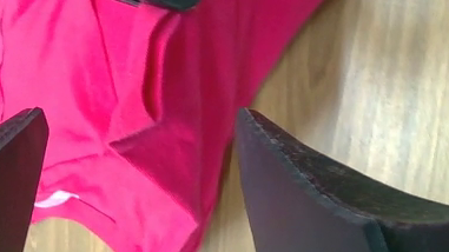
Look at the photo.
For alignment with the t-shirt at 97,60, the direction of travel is left.
